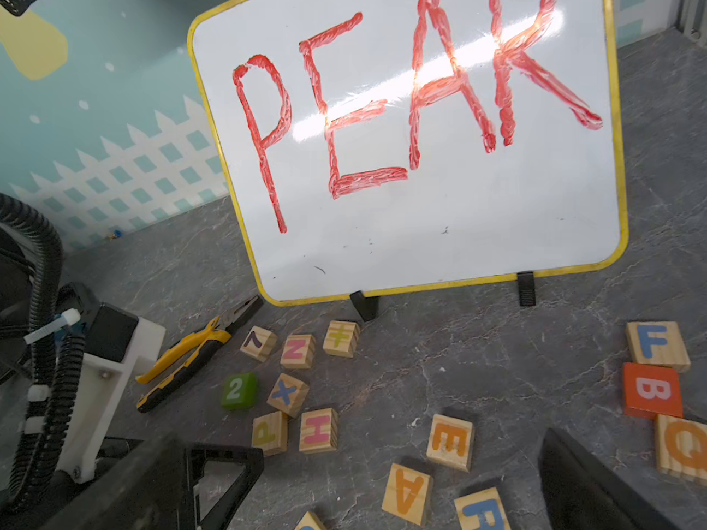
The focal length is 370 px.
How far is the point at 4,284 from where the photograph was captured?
0.52m

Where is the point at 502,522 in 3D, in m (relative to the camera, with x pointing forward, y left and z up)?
(0.241, -0.096, -0.154)

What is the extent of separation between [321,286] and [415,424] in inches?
6.28

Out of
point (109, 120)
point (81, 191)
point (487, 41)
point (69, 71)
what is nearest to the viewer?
point (487, 41)

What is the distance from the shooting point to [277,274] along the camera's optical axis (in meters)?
0.41

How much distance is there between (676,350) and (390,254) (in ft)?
0.75

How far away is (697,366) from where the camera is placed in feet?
0.83

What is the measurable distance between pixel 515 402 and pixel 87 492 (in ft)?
0.94

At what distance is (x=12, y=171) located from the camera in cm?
69.9

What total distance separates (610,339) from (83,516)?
1.086 ft

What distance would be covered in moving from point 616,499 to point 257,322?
0.43 meters

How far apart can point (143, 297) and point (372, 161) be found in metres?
0.45

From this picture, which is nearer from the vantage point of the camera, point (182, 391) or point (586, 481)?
point (586, 481)

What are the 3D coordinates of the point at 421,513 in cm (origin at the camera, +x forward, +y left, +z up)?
(26.2, -4.8, -16.2)

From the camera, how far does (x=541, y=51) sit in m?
0.28

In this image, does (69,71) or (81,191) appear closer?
(69,71)

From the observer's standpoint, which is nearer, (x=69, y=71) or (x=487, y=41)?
(x=487, y=41)

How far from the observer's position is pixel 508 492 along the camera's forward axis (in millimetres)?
260

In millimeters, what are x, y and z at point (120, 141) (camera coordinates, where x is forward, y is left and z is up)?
(648, 410, 205)

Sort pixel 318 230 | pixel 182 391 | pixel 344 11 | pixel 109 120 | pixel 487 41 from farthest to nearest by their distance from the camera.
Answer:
1. pixel 109 120
2. pixel 182 391
3. pixel 318 230
4. pixel 344 11
5. pixel 487 41

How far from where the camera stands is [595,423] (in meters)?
0.26

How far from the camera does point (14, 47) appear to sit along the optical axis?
541 mm

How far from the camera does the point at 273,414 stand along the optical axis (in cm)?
35.5
